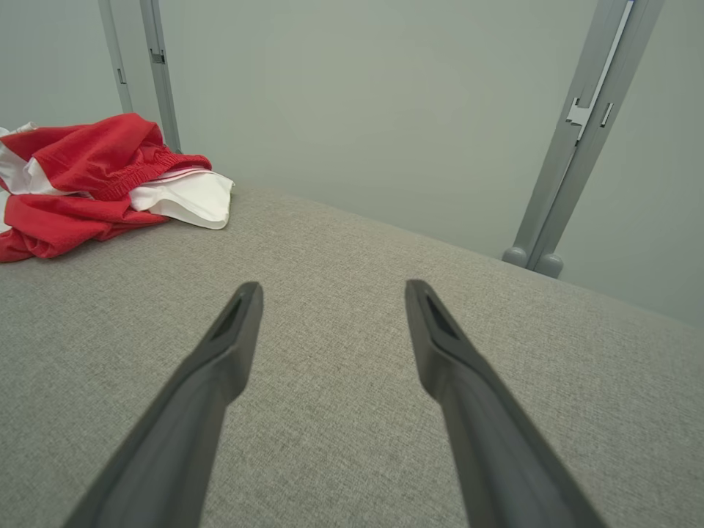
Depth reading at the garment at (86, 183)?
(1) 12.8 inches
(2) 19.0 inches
(1)

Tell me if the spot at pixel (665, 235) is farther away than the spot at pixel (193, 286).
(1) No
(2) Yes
(2)

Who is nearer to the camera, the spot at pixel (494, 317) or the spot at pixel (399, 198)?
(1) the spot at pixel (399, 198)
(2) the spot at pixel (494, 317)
(2)

